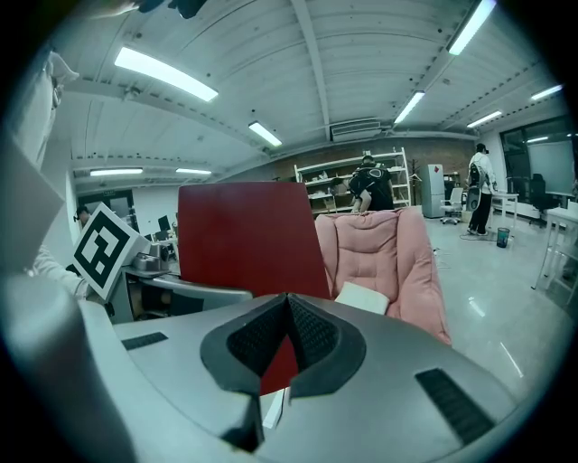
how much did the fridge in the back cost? Can't tell its price from a photo.
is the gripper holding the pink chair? No, the pink chair is out beyond the gripper, not held in it.
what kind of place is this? It's a large indoor workspace with a shiny floor, shelves, desks and strip lights on the ceiling.
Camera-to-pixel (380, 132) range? Roughly 9.3 feet from the viewpoint.
